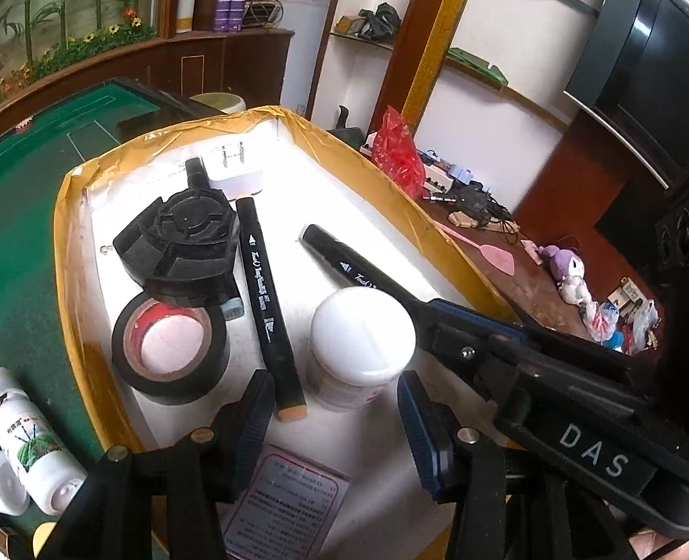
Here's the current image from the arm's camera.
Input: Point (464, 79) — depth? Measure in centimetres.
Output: 87.7
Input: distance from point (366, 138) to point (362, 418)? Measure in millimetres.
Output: 1312
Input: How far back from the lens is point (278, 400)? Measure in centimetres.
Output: 12.6
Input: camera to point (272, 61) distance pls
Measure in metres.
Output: 1.198
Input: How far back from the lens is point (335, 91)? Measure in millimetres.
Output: 1131
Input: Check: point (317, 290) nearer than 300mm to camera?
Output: Yes.
